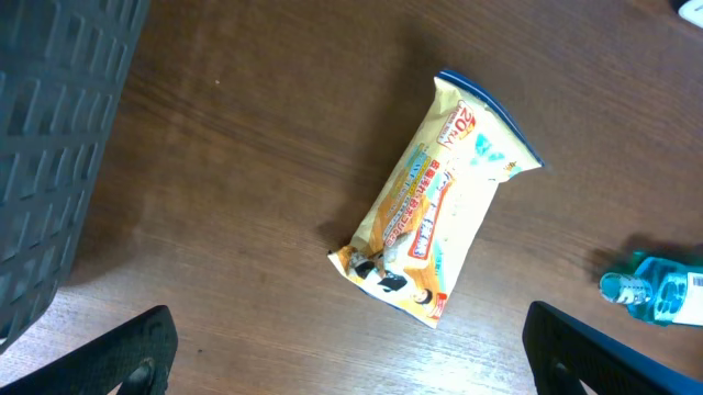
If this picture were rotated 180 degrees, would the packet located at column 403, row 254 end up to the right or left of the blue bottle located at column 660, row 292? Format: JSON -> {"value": "right"}
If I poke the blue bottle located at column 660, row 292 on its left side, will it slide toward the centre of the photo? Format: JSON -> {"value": "no"}
